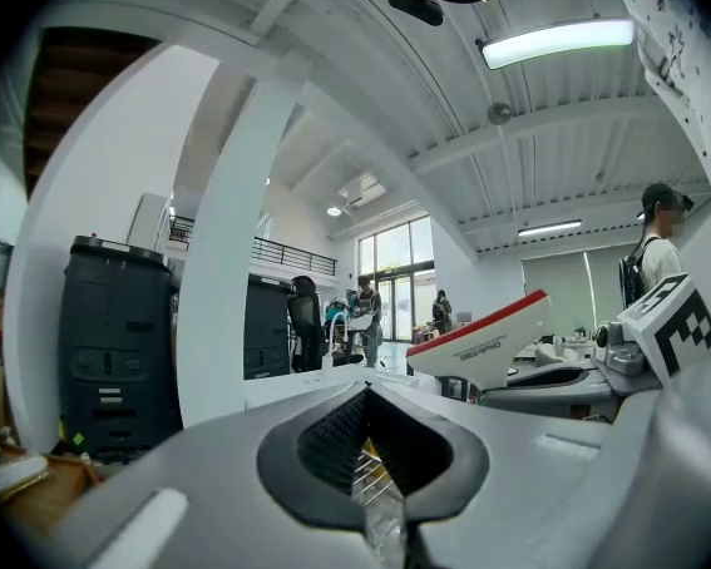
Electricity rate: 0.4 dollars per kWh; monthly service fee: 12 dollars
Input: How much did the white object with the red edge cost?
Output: I can't tell its cost from the photo.
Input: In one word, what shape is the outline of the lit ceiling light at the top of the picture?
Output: Rectangular
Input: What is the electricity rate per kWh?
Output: The electricity rate is 0.4 dollars per kWh.
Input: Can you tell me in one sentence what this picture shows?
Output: It is a wide fisheye view of a bright, white indoor workspace with a dark gripper in front, large dark cases on the left, a few people, and tall glass doors at the back.
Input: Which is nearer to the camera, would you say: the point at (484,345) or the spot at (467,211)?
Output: the point at (484,345)
